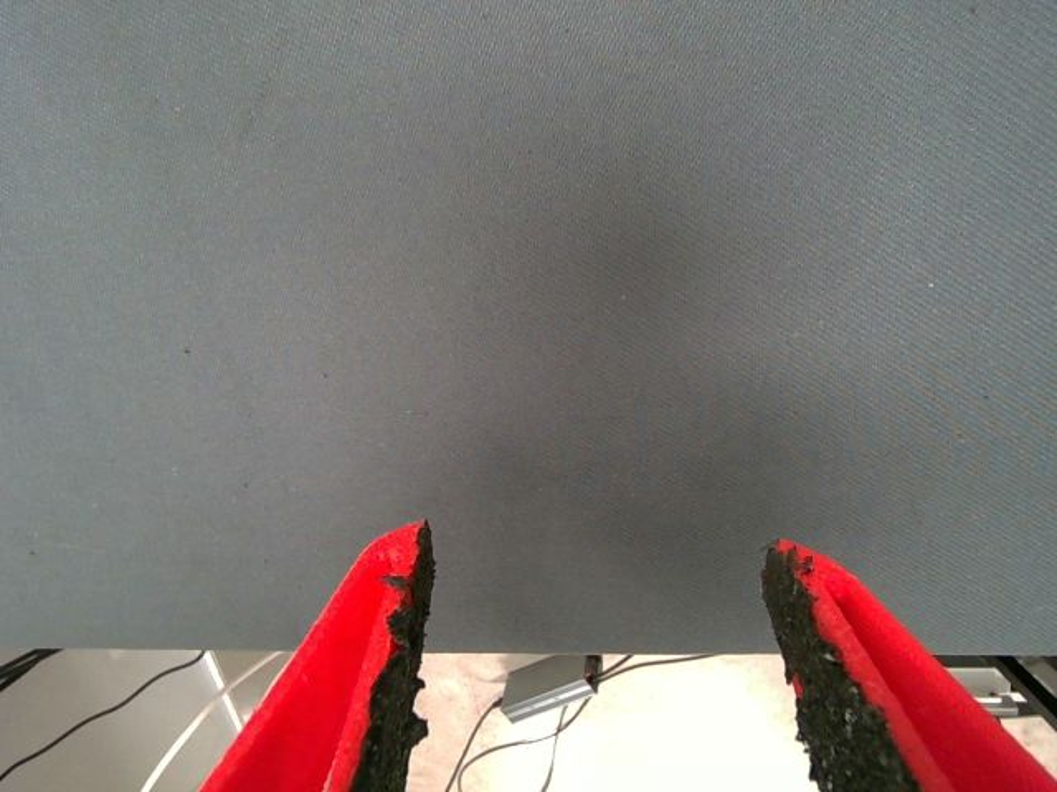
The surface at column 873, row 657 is 0.09m above the table.
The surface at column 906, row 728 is 0.10m above the table.
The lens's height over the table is 0.15m.
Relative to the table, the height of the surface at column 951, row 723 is 0.10m.
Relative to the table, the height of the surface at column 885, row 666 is 0.09m.
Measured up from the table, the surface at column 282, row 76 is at 0.00m.
